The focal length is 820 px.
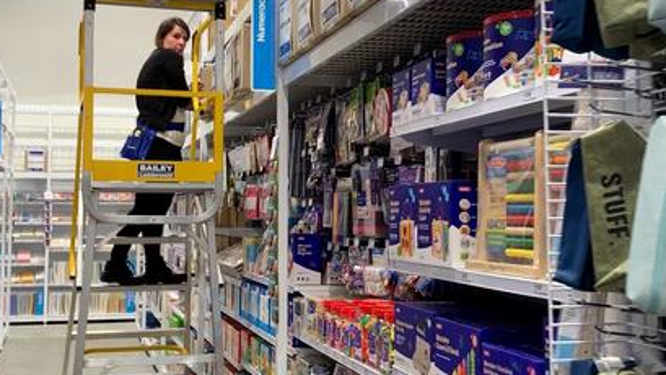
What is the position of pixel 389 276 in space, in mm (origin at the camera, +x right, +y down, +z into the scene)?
(213, 332, 3093)

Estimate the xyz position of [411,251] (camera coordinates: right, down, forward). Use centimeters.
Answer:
(22, 18, 232)

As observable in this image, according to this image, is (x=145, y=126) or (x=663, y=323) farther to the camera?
(x=145, y=126)

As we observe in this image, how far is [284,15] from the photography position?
357 cm

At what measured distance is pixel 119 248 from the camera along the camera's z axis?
4.31 m

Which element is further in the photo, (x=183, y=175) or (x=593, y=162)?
(x=183, y=175)

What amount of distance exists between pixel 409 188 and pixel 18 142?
11.1 m

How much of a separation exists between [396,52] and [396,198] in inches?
31.7

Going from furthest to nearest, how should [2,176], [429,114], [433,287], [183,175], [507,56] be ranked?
[2,176] → [183,175] → [433,287] → [429,114] → [507,56]

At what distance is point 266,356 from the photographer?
414 centimetres

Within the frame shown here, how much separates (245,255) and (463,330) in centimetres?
271

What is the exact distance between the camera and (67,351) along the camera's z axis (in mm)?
3820

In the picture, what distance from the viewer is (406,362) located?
2374 millimetres

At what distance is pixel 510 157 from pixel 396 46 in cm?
119

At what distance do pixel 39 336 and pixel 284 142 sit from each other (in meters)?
7.89

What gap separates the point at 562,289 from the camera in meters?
1.60

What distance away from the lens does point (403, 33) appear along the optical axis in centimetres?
271

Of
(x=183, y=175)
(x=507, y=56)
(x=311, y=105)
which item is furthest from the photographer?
(x=311, y=105)

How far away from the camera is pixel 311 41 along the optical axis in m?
3.09

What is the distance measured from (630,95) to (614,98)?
0.10 ft

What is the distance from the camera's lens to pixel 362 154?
341cm

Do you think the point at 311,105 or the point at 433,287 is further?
the point at 311,105

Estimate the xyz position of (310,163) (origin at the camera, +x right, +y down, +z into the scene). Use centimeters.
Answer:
(-11, -12, 404)
